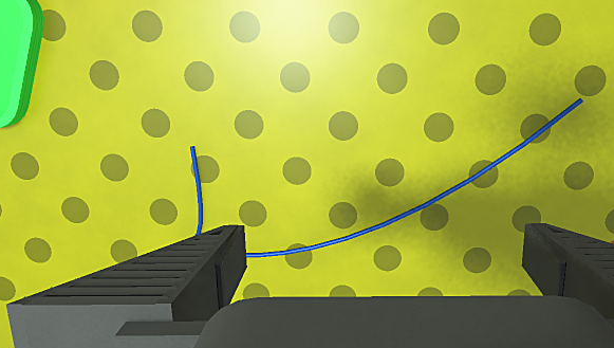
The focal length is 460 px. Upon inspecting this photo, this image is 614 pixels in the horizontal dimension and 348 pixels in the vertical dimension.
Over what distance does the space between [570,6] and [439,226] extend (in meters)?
0.203

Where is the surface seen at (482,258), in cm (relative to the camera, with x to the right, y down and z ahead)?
(15.3, 7.3, 39.1)

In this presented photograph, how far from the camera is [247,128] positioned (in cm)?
38.5

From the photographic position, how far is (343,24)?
0.351 metres

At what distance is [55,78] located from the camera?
1.296 ft

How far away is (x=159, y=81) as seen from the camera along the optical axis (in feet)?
1.260

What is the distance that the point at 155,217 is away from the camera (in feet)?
1.376

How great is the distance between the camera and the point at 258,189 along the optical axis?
400 mm

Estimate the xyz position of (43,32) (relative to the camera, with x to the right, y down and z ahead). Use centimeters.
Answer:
(-20.9, -11.4, 38.5)

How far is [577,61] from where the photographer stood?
1.098 feet

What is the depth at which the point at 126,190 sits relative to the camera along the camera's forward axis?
1.364ft

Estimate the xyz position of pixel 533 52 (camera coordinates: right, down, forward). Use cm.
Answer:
(17.6, -9.5, 33.7)

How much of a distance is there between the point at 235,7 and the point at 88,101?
0.146 m

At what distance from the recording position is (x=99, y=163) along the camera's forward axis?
411 millimetres
